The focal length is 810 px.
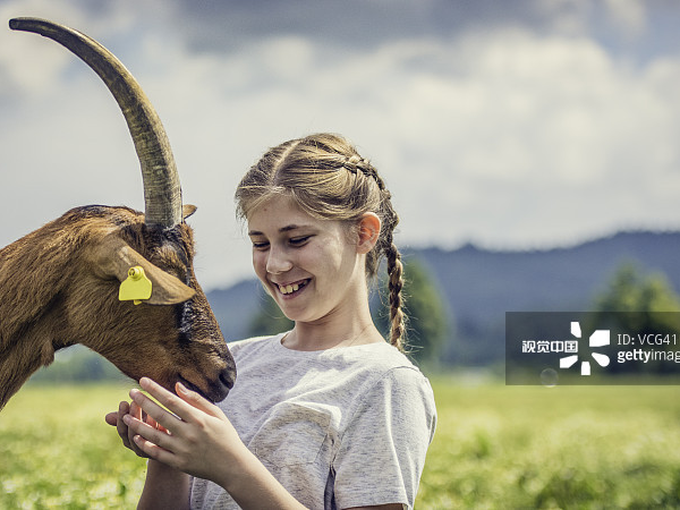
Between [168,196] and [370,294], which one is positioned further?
[370,294]

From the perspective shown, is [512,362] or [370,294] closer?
[370,294]

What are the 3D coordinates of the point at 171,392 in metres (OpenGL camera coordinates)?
(-0.57, -0.47, -2.75)

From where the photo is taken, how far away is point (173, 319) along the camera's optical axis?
9.68 ft

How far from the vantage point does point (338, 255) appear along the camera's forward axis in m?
3.13

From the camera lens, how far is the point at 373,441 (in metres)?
2.70

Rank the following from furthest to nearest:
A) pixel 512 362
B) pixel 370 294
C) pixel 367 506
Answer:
pixel 512 362, pixel 370 294, pixel 367 506

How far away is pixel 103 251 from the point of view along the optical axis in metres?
2.82

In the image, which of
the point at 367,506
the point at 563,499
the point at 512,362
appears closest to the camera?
the point at 367,506

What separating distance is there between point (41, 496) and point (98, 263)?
7.67 ft

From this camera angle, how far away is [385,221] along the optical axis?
11.9ft

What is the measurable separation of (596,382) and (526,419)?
3451cm

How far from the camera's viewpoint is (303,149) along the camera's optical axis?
11.1 ft

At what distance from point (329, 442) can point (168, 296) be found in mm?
741

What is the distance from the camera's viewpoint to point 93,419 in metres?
12.1

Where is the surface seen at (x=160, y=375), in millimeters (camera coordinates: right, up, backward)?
(-662, -445, -2980)

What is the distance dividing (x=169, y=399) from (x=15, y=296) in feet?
2.53

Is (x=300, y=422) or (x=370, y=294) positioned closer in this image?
(x=300, y=422)

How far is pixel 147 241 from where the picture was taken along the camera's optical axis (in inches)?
116

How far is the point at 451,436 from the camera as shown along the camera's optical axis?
10.3 metres

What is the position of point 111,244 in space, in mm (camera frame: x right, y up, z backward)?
(-801, 38, -2832)

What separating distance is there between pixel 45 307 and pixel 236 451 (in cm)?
92

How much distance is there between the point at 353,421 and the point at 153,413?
0.68 meters
